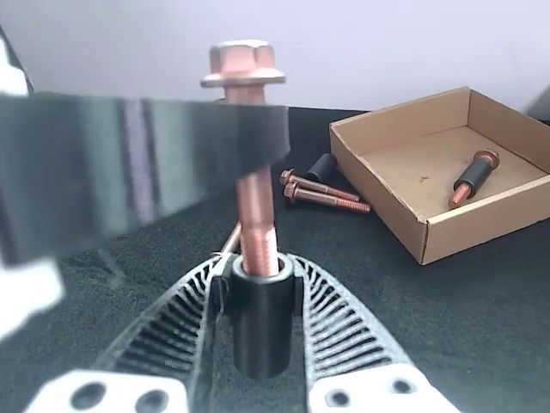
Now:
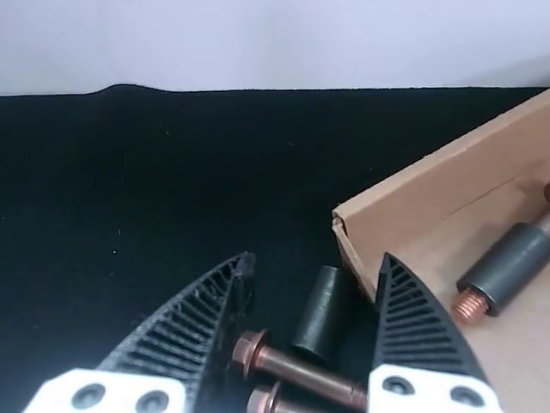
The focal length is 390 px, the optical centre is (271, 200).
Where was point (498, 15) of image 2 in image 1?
[399, 89]
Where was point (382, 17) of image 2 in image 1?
[350, 86]
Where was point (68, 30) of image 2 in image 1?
[197, 76]
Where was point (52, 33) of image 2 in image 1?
[189, 77]
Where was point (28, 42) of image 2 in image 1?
[173, 79]
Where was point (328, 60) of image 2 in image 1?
[324, 105]
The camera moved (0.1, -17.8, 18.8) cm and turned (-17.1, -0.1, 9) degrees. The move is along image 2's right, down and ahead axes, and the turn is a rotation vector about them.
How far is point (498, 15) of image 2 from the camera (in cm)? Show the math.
Same point in image 1: (399, 89)
Lens distortion: small
Without the rotation = (399, 89) rotated by (17.1, 0.1, -9) degrees = (388, -76)
Disparity in x = 388 - 498 = -110 px
Pixels from centre = 388 - 271 = 117 px
Depth = (focal length × move right - pixels from centre × move ahead) / disparity = (390 × 0.1 - 117 × 18.8) / (-110) = (39 - 2199.6) / (-110) = -2160.6 / (-110) = 19.6 cm
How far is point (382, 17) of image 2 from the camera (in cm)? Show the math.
Same point in image 1: (350, 86)
Lens distortion: small
Without the rotation = (350, 86) rotated by (17.1, 0.1, -9) degrees = (331, -70)
Disparity in y = -70 - 17 = -87 px
Pixels from centre = -70 - 200 = -270 px
Depth = (focal length × move down - pixels from centre × move ahead) / disparity = (390 × (-17.8) - (-270) × 18.8) / (-87) = (-6942 - (-5076)) / (-87) = -1866 / (-87) = 21.4 cm
